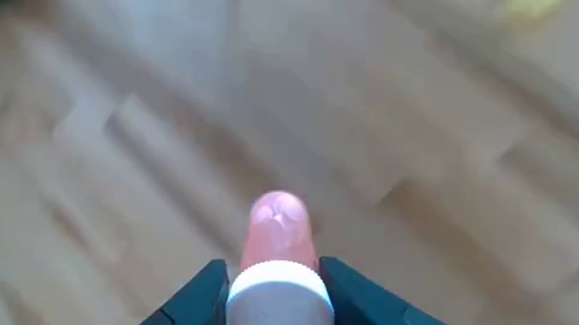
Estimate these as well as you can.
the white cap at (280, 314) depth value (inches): 3.3
